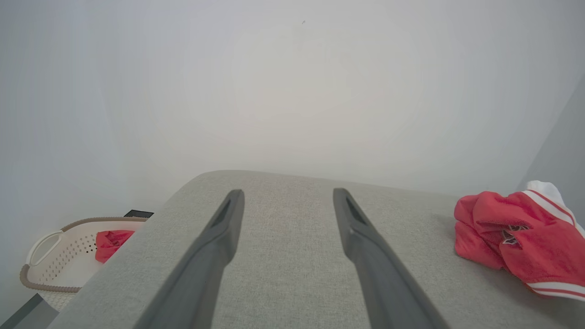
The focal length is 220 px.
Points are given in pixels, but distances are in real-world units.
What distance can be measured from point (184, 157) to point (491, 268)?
0.791m

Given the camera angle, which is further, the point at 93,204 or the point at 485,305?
the point at 93,204

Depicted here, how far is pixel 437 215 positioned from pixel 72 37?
3.141 ft

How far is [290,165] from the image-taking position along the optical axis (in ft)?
2.359

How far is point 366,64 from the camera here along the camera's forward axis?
578 millimetres

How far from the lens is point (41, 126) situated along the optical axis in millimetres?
508

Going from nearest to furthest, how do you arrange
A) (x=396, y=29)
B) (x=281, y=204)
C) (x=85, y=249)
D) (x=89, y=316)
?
(x=89, y=316) → (x=281, y=204) → (x=396, y=29) → (x=85, y=249)

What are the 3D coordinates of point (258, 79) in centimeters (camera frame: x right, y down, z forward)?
(-8.9, -21.6, 61.1)

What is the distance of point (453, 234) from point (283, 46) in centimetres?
54.6

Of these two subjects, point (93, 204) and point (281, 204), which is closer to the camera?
point (281, 204)

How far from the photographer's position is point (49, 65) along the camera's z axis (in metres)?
0.510

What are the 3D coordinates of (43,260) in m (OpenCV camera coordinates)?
(-0.622, 0.255, 0.523)

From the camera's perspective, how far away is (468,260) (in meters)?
0.316

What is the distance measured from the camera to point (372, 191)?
481 millimetres

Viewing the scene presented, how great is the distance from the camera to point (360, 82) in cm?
59.7

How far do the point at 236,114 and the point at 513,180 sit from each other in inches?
35.83

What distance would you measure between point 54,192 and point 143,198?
300 mm

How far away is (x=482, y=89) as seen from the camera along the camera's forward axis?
58.8cm

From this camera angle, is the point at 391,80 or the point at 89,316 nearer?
the point at 89,316

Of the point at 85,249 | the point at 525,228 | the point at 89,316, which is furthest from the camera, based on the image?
the point at 85,249

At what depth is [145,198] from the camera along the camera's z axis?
0.849 meters

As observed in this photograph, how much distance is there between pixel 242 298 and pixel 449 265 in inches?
11.18

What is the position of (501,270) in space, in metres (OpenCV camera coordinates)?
(0.301, 0.160, 0.304)
